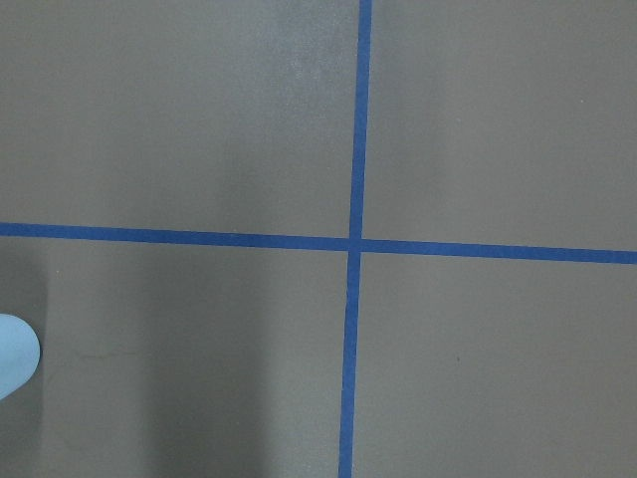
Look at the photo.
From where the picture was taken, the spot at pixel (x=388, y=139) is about 14 inches away.
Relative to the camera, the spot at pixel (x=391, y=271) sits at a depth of 14 inches.
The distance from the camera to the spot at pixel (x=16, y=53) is 14 inches.
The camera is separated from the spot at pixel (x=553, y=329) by 14 inches.
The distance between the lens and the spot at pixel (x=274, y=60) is 14 inches.
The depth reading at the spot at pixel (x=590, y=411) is 14 inches.
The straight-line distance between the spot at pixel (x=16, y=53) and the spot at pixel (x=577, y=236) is 18 inches.
